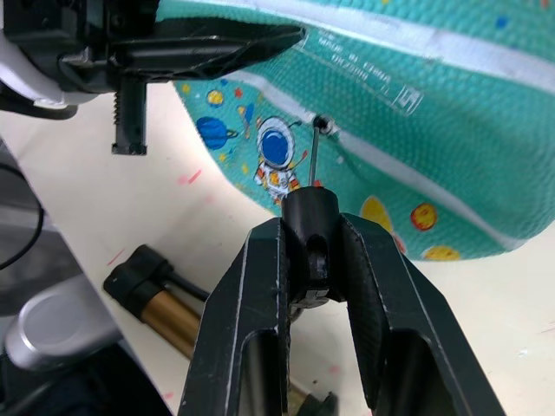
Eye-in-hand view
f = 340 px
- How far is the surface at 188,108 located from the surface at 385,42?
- 10.9 cm
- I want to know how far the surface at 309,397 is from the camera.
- 21.7 cm
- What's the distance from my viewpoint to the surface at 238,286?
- 6.9 cm
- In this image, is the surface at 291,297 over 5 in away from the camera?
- no
